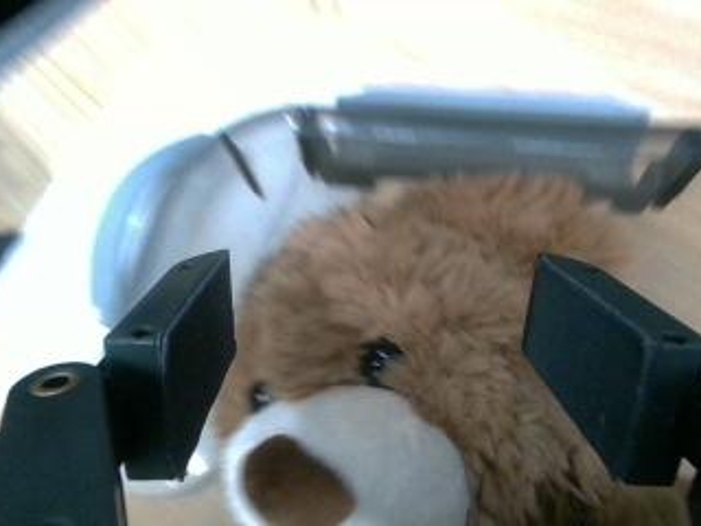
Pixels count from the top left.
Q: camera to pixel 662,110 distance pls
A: 10.4 in.
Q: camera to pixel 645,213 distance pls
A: 9.6 in.
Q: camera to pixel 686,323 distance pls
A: 8.8 in.
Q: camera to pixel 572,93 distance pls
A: 10.8 in.
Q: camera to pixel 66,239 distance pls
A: 11.1 in.
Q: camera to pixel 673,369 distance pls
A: 2.6 in.
